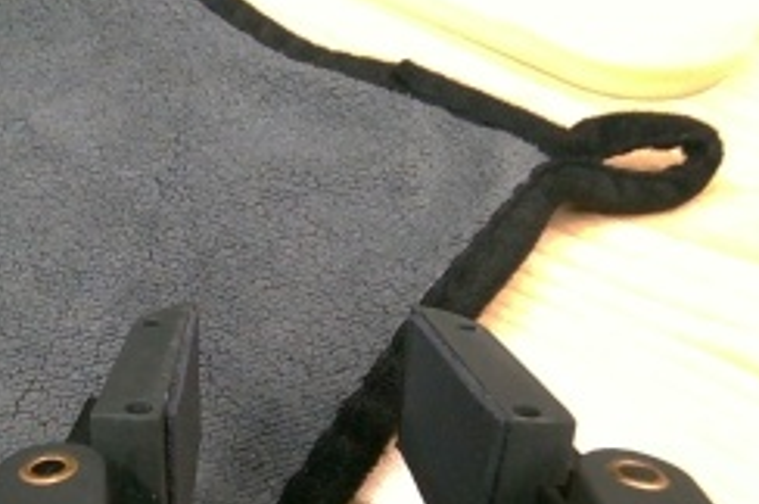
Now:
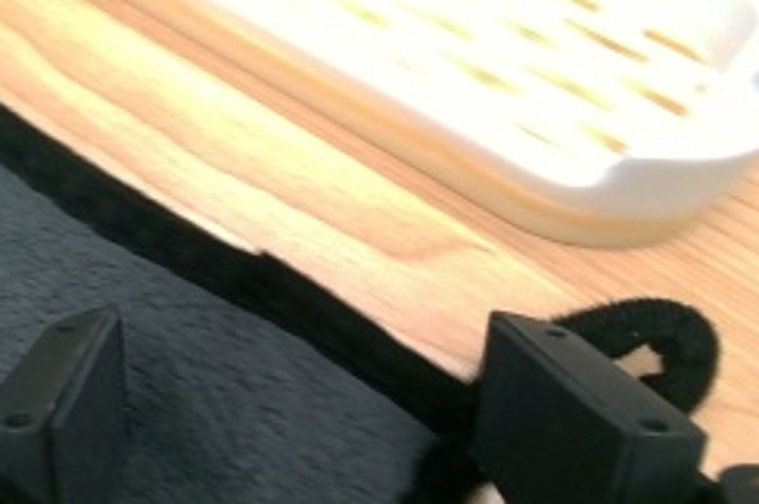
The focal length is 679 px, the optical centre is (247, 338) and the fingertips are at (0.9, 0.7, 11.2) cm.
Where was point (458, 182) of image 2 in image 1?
[534, 57]
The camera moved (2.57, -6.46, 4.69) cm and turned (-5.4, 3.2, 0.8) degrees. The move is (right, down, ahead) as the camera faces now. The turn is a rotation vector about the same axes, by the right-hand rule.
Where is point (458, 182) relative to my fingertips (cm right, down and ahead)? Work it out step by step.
In image 1: (534, 57)
Lens distortion: small
Without the rotation = (534, 57) rotated by (5.4, -3.2, -0.8) degrees = (498, -18)
Parallax in y = -18 − 182 = -200 px
Pixels from centre = -18 − 338 = -356 px
Depth = (focal length × move down − pixels from centre × move ahead) / parallax = (679 × (-6.46) − (-356) × 4.69) / (-200) = (-4386.34 − (-1669.64)) / (-200) = -2716.7 / (-200) = 13.6 cm
Right of the camera = (x − centre x) × depth / focal length = (458 − 247) × 13.6 / 679 = 4.2 cm
Down from the camera = (y − centre y) × depth / focal length = (182 − 338) × 13.6 / 679 = -3.1 cm
Offset = (right, down, depth) − fingertips = (4.2, -3.1, 13.6) − (0.9, 0.7, 11.2) = (3.3, -3.8, 2.4) cm
Would the fingertips close on that exact spot? no
